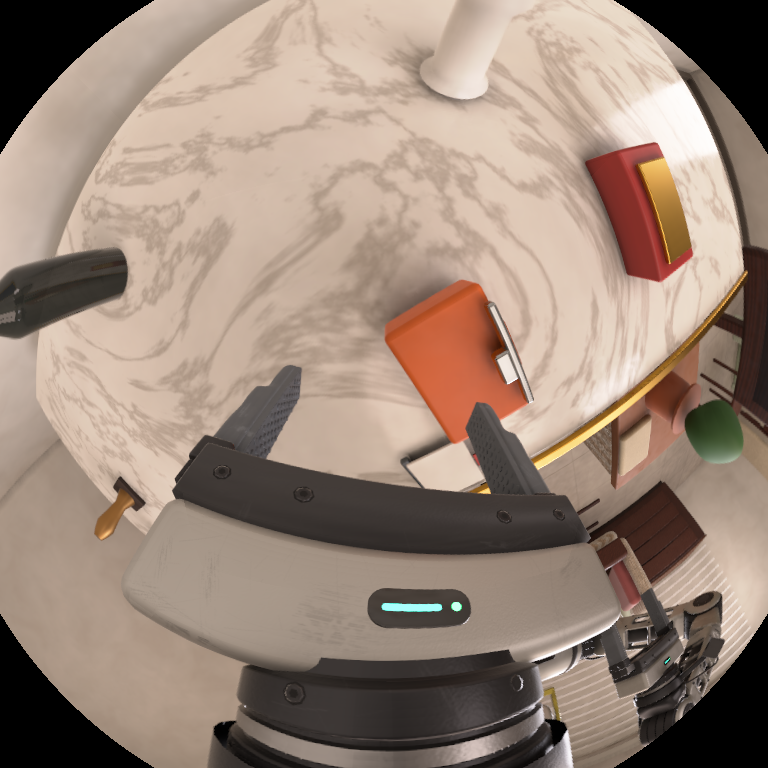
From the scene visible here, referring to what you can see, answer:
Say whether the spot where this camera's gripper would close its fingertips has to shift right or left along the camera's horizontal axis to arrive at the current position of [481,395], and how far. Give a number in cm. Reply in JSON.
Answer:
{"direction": "right", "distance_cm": 8.4}

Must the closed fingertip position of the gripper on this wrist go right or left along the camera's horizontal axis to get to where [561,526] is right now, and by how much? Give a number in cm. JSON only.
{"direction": "right", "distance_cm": 4.7}

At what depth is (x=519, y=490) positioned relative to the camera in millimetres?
91

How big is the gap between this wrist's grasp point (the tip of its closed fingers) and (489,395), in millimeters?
120

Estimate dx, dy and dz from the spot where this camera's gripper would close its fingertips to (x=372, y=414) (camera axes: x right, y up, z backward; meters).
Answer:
(-0.017, -0.028, -0.173)

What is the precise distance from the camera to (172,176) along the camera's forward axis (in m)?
0.19

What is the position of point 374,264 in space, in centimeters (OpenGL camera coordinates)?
(-0.9, 11.9, -25.1)

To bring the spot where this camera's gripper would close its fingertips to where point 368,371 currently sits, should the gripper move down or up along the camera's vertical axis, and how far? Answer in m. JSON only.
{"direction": "up", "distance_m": 0.023}

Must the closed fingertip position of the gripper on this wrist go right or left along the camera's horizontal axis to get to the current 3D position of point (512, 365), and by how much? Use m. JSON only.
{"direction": "right", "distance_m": 0.096}

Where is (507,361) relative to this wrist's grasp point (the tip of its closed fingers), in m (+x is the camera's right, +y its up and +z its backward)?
(0.091, 0.026, -0.037)

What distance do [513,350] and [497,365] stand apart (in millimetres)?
20

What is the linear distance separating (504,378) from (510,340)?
3.0 centimetres

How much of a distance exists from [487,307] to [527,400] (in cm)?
9.3

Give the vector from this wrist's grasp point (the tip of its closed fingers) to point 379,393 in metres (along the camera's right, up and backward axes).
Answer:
(-0.008, -0.002, -0.161)

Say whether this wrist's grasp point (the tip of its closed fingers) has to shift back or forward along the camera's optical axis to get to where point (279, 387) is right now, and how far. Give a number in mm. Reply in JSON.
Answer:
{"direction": "back", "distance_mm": 34}

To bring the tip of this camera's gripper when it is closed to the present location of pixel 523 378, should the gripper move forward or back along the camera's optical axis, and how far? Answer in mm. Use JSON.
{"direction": "forward", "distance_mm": 52}

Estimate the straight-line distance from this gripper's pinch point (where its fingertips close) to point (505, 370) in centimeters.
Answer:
10.1

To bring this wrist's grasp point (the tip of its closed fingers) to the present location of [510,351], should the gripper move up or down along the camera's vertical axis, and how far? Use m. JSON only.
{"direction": "up", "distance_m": 0.035}

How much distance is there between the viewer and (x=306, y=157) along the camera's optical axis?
19.8cm

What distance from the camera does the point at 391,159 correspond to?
20.2 cm
